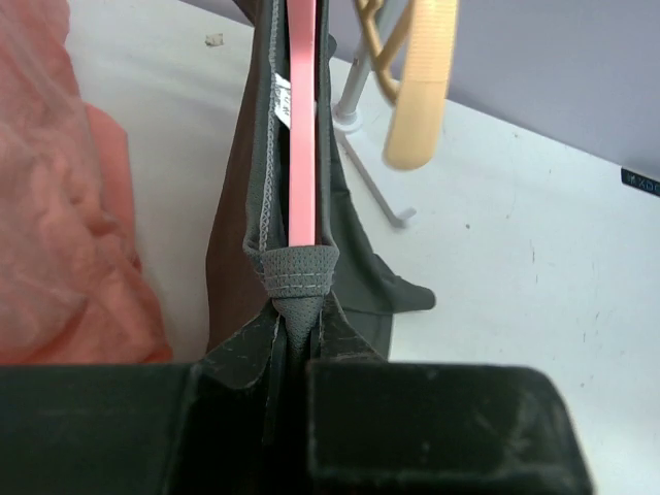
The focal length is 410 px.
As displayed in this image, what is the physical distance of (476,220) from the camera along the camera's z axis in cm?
60.4

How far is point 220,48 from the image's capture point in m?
0.606

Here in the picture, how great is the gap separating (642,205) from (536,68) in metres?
0.319

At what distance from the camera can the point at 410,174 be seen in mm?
605

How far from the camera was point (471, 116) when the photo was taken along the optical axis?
668mm

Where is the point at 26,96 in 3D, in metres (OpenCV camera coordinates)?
(-0.231, -0.121, 0.312)

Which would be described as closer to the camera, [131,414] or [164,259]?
[131,414]

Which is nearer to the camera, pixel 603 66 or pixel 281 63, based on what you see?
pixel 281 63

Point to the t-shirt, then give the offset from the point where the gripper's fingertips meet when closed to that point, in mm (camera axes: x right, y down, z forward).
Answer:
[356,258], offset (49, -8, 368)

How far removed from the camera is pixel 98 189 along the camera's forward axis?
1.262 ft

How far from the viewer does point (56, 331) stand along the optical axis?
0.916 ft

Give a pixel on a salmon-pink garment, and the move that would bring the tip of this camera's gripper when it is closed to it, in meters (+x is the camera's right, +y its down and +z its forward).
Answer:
(62, 206), offset (-0.193, -0.051, 0.157)

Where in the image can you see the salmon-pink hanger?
(302, 124)

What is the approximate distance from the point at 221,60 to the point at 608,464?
0.775 metres

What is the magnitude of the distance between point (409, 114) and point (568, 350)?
526 millimetres

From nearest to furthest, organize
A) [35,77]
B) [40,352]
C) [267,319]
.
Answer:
[267,319], [40,352], [35,77]

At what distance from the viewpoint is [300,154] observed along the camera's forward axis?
0.121 meters

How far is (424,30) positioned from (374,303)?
0.386m

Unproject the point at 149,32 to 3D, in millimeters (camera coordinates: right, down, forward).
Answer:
(-255, -322, 589)

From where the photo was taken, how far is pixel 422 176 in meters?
0.609
